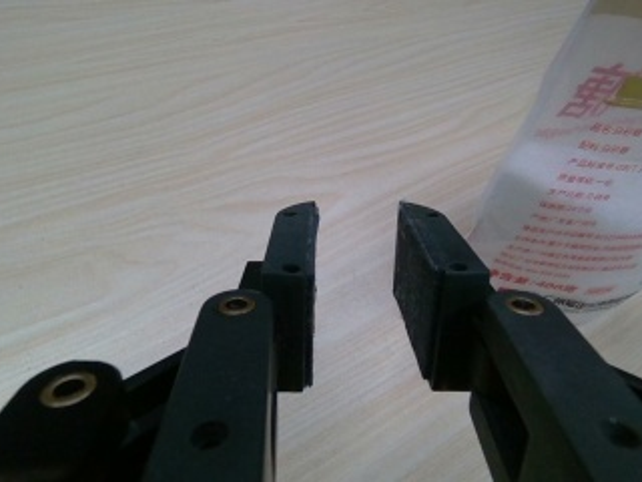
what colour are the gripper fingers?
The gripper fingers are black.
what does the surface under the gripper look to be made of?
Light wood or wood-effect laminate
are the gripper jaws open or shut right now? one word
Open
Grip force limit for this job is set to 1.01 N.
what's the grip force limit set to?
1.01 N
Compute the depth of the spot seen at (606, 181) in camera coordinates. Report lengths in m.
0.130 m or so.
